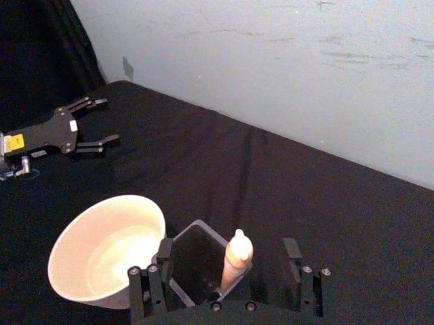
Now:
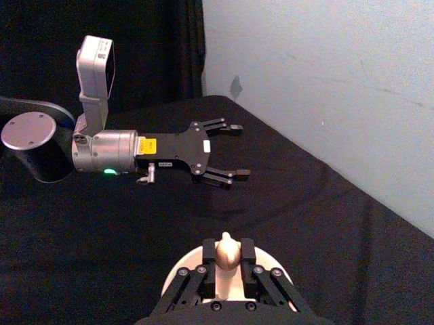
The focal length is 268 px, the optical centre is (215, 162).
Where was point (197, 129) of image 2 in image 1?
[62, 114]
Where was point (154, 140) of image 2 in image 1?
[20, 135]
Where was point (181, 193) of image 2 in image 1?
[85, 177]
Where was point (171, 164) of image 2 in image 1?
[45, 152]
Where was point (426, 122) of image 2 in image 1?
[258, 47]
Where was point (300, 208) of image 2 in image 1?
[193, 155]
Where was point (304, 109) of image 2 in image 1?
[182, 68]
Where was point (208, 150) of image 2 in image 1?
[75, 129]
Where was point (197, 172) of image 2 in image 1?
[68, 150]
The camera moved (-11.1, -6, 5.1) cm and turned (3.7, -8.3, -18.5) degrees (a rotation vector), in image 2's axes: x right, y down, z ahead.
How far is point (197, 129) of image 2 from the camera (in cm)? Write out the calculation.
Same point in image 1: (62, 114)
Lens distortion: small
With the camera's turn undone = (62, 114) rotated by (-3.7, 8.3, 18.5) degrees = (129, 97)
Disparity in x = 129 - 197 = -68 px
Pixels from centre = 129 - 215 = -86 px
Depth = (focal length × move right - pixels from centre × move ahead) / disparity = (268 × (-11.1) - (-86) × 5.1) / (-68) = (-2974.8 - (-438.6)) / (-68) = -2536.2 / (-68) = 37.3 cm
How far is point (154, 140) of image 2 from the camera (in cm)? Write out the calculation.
Same point in image 1: (20, 135)
Lens distortion: small
With the camera's turn undone = (20, 135) rotated by (-3.7, 8.3, 18.5) degrees = (89, 105)
Disparity in x = 89 - 154 = -65 px
Pixels from centre = 89 - 215 = -126 px
Depth = (focal length × move right - pixels from centre × move ahead) / disparity = (268 × (-11.1) - (-126) × 5.1) / (-65) = (-2974.8 - (-642.6)) / (-65) = -2332.2 / (-65) = 35.9 cm
